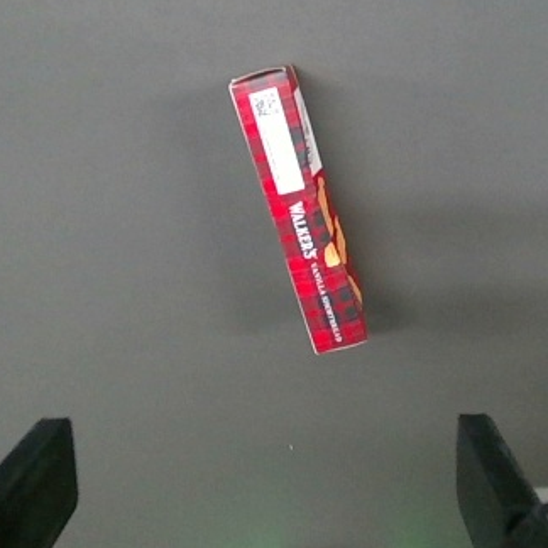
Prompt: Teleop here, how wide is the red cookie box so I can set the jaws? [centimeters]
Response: The red cookie box: about 4.2 centimeters.

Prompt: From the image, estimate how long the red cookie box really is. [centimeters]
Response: It's 21.0 centimeters long.

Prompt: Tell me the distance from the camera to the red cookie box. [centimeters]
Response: Depth: 46.2 centimeters.

